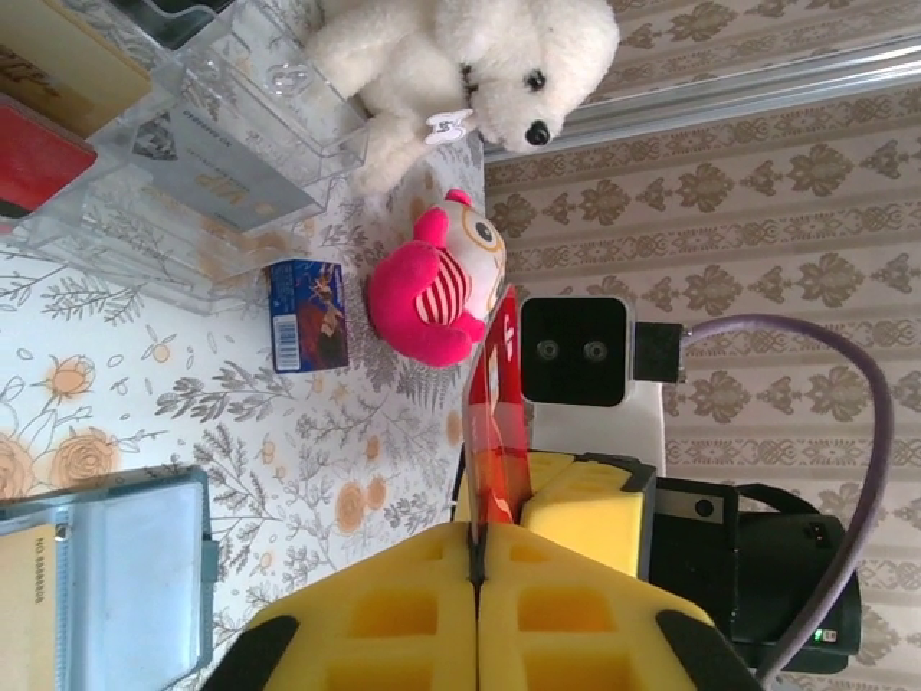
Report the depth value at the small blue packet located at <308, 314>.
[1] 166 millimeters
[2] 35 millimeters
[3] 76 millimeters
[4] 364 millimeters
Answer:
[4]
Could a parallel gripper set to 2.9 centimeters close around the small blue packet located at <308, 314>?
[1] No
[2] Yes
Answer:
[1]
